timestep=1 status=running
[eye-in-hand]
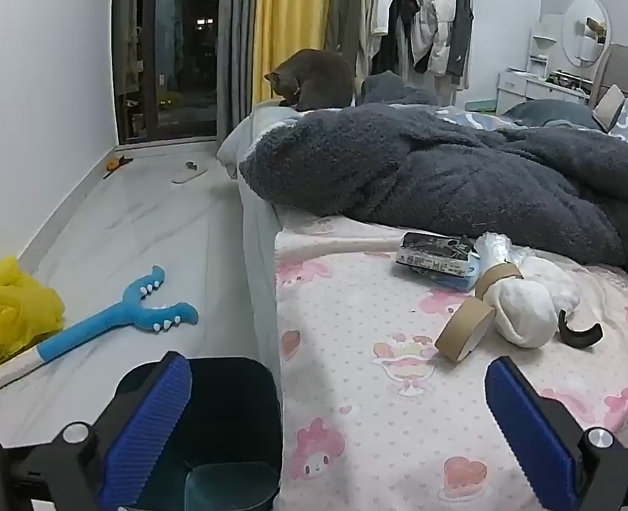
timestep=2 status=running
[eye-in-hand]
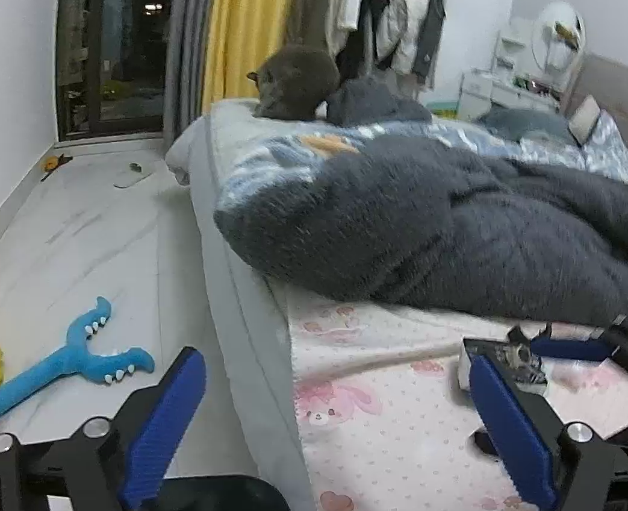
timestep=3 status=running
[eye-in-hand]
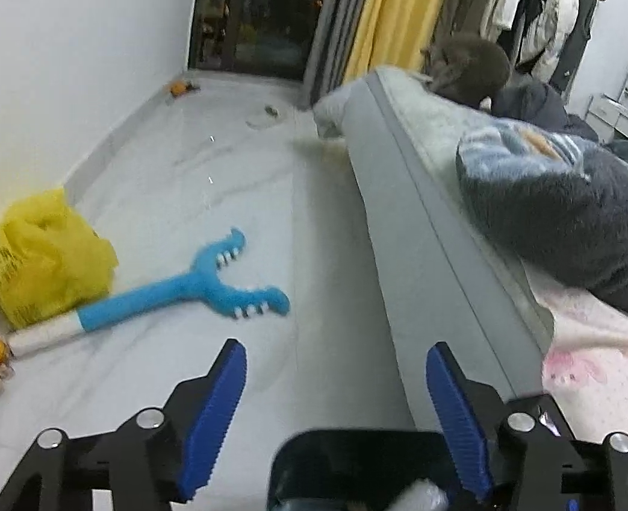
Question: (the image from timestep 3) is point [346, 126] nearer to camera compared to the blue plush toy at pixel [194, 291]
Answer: No

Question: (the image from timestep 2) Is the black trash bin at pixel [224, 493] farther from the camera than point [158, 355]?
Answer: No

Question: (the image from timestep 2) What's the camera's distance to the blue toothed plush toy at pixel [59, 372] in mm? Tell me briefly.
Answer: The camera is 667 millimetres from the blue toothed plush toy at pixel [59, 372].

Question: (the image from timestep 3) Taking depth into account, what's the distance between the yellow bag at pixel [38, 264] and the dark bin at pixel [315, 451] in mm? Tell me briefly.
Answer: I'd say 620 millimetres.

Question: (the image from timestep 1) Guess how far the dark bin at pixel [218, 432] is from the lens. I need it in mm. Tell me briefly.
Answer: 559 millimetres from the camera.

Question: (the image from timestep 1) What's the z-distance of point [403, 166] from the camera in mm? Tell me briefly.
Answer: Depth: 464 millimetres.

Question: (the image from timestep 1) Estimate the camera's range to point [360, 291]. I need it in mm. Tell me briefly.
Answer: I'd estimate 356 millimetres.

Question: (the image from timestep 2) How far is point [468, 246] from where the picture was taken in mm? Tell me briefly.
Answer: Maybe 357 millimetres.

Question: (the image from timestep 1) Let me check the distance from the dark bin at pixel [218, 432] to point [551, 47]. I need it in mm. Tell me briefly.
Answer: About 2935 millimetres, straight-line.

